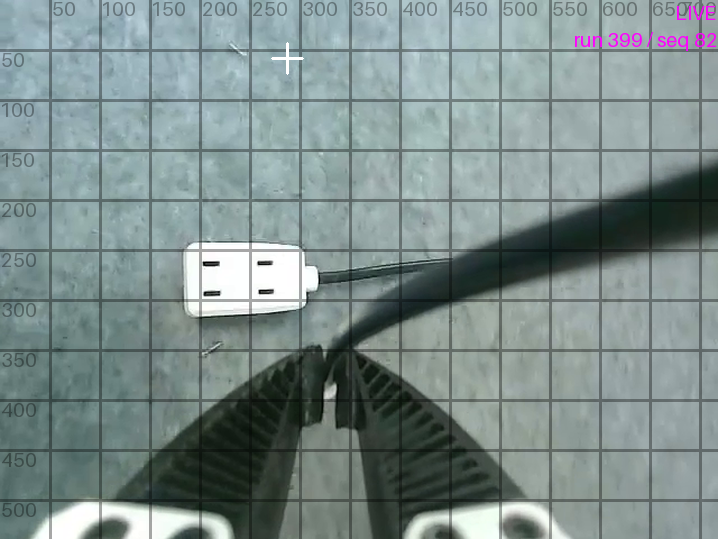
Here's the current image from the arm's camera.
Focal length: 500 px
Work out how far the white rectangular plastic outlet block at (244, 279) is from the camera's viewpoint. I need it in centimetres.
21.0 cm

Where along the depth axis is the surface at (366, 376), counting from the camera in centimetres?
12.1 cm

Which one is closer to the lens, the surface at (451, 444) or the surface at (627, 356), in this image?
the surface at (451, 444)

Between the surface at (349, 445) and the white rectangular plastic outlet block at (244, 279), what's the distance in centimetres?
9.4 cm

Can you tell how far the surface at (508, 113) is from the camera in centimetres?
30.7 cm

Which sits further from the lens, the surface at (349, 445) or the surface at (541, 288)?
the surface at (541, 288)

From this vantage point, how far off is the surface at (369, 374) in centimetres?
12.2 cm

